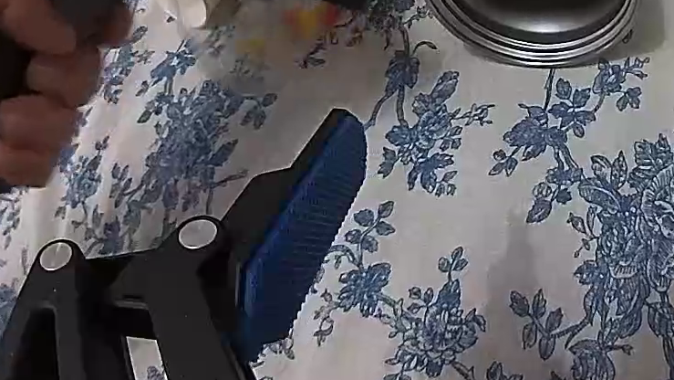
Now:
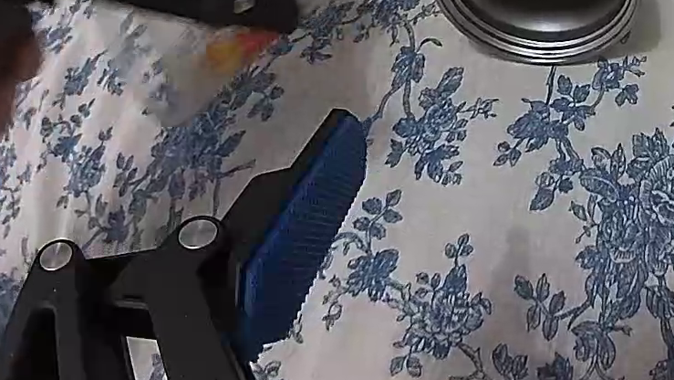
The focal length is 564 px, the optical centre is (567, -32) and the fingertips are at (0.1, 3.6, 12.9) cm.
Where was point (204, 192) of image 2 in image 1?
[197, 202]
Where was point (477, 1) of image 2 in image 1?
[471, 1]
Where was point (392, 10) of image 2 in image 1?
[387, 12]
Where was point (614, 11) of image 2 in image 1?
[614, 10]
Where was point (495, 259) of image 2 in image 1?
[490, 274]
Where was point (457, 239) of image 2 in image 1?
[451, 253]
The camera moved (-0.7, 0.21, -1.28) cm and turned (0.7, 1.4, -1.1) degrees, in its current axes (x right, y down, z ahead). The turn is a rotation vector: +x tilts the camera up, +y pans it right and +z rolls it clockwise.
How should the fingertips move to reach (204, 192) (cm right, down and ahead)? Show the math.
Match in image 1: (197, 202)
Lens distortion: too large to triangulate
Depth ≈ 21.2 cm
Right of the camera ≈ -17.3 cm
Down from the camera ≈ 10.6 cm
Offset = (right, down, depth) − fingertips = (-17.3, 10.6, 21.2) − (0.1, 3.6, 12.9) = (-17.4, 7.0, 8.3) cm
If I closed now, would that point be between the fingertips? no
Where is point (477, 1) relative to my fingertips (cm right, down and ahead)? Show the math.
Match in image 1: (471, 1)
Lens distortion: small
Corrected for the turn = (471, 1) rotated by (-0.7, -1.4, 1.1) degrees = (456, 6)
Disparity in x = 456 − 477 = -21 px
Pixels from centre = 456 − 567 = -111 px
Depth = (focal length × move right − pixels from centre × move ahead) / disparity = (564 × (-0.7) − (-111) × (-1.28)) / (-21) = (-394.8 − 142.08) / (-21) = -536.88 / (-21) = 25.6 cm
Right of the camera = (x − centre x) × depth / focal length = (477 − 567) × 25.6 / 564 = -4.1 cm
Down from the camera = (y − centre y) × depth / focal length = (1 − (-32)) × 25.6 / 564 = 1.5 cm
Offset = (right, down, depth) − fingertips = (-4.1, 1.5, 25.6) − (0.1, 3.6, 12.9) = (-4.2, -2.1, 12.7) cm
If I closed now, would that point be between the fingertips? no
